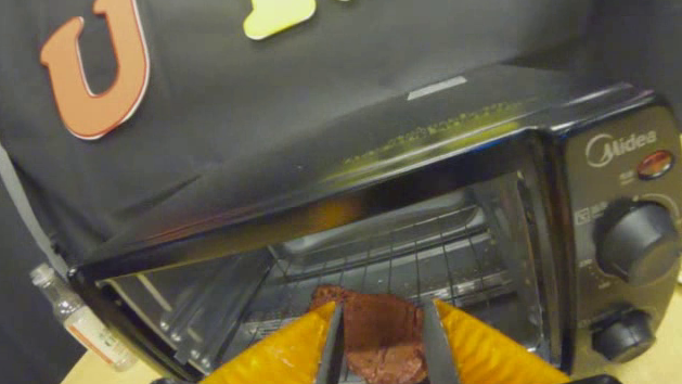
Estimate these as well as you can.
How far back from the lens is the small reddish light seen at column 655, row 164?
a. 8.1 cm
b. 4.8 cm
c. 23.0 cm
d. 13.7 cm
a

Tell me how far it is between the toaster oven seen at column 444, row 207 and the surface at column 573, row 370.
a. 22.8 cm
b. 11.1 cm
a

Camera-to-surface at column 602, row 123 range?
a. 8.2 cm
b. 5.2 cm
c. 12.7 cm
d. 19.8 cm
a

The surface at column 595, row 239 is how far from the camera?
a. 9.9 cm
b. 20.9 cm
a

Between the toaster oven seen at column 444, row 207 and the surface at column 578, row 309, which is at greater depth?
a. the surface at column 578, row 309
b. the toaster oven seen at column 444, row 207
b

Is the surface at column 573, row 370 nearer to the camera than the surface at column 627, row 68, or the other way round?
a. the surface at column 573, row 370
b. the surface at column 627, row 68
a

